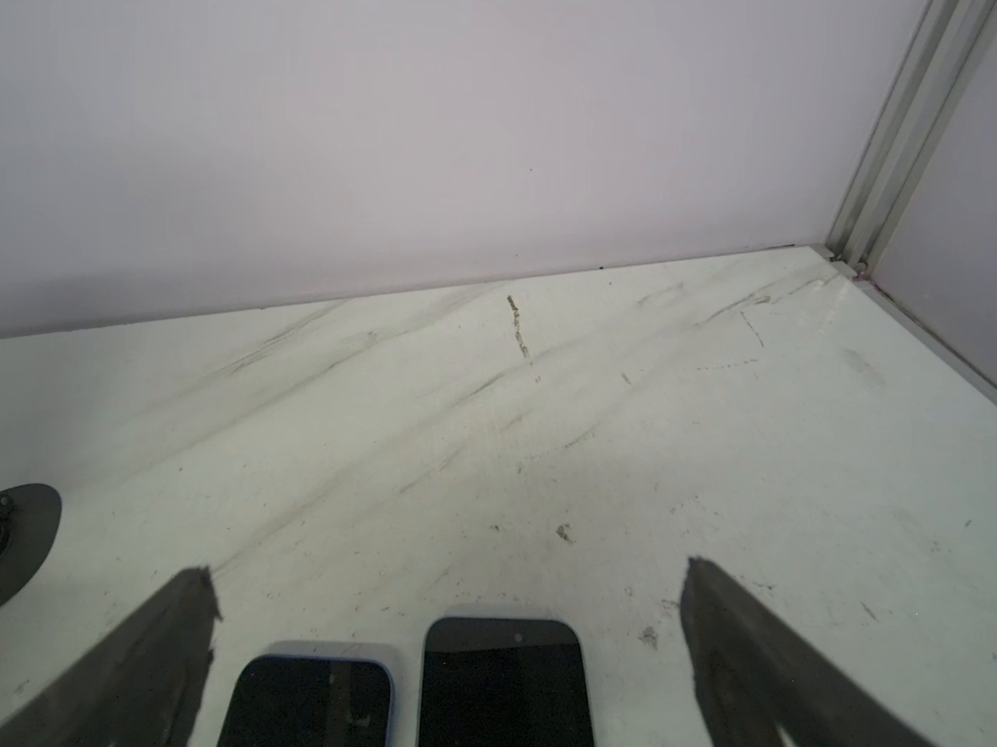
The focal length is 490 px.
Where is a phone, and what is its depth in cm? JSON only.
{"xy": [503, 695], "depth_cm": 20.4}
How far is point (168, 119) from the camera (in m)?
0.374
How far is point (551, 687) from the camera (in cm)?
20.5
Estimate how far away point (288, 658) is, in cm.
22.1
